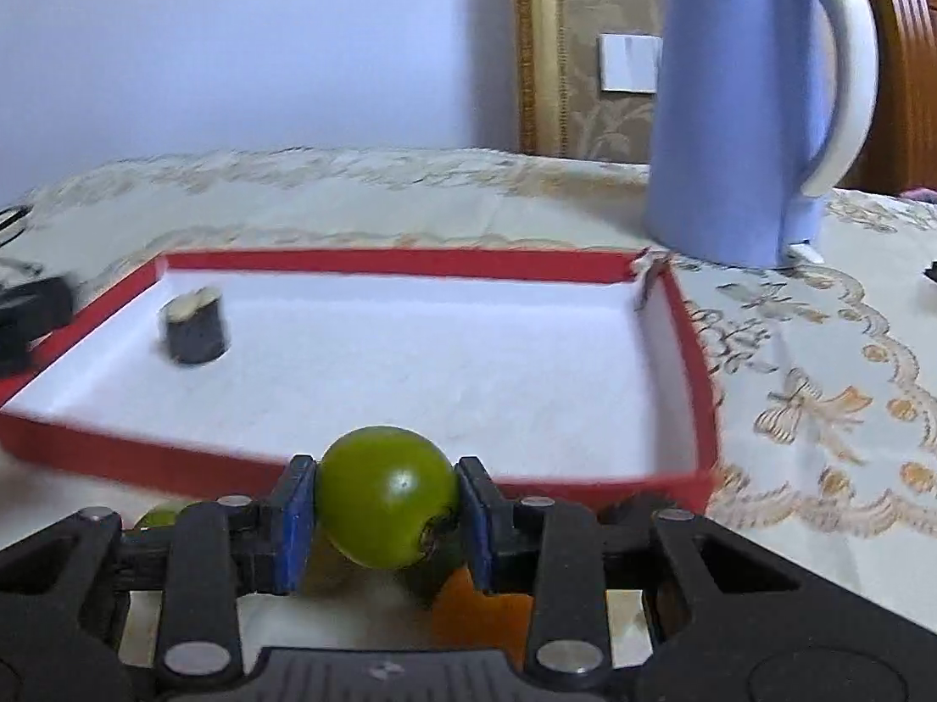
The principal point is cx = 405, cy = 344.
[request] Please state where the blue kettle is relative to the camera as three numbers (x, y, z) in cm, using axes x right, y down, z forward.
[reply] (25.1, -12.4, 36.8)
